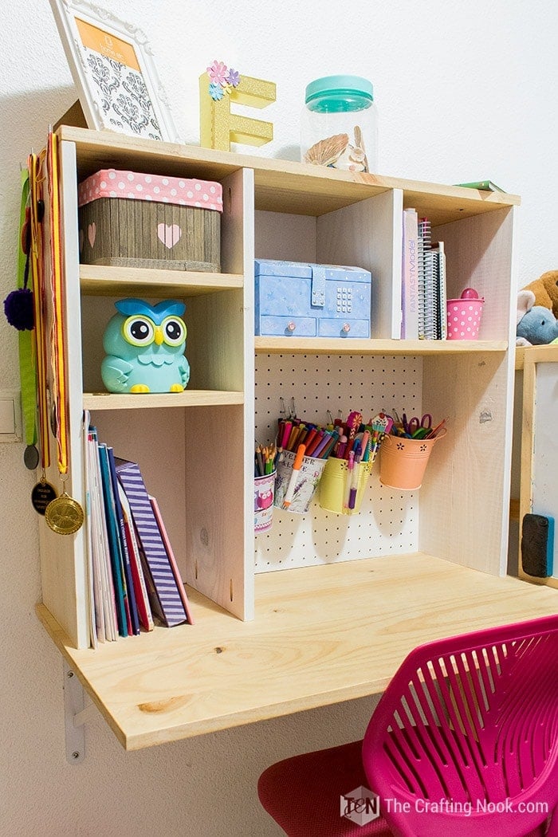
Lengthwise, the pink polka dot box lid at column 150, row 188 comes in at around 0.7 ft.
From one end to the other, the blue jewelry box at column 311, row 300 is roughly 0.6 ft.
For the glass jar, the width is 0.4 ft.
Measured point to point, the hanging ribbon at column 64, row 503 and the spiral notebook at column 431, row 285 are 2.4 ft apart.
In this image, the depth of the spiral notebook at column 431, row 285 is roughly 6.0 ft.
